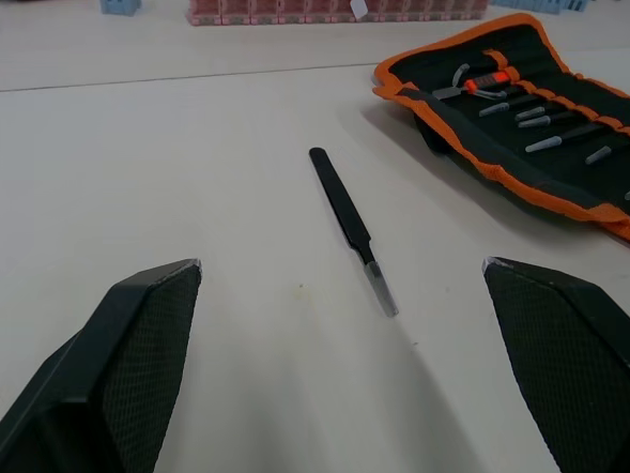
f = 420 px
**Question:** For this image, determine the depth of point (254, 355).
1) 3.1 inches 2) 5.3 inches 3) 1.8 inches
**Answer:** 2

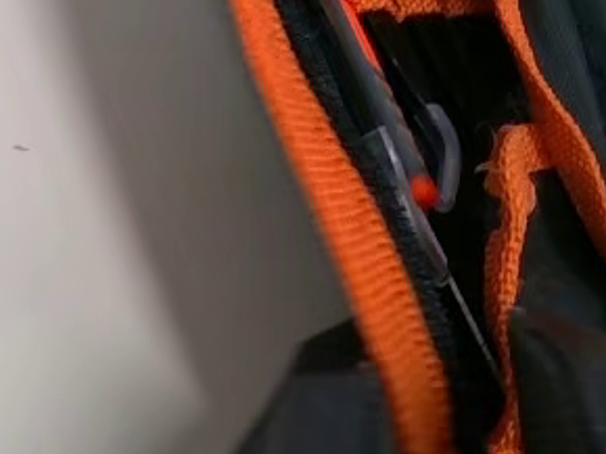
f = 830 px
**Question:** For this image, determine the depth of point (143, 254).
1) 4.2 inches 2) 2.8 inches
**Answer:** 1

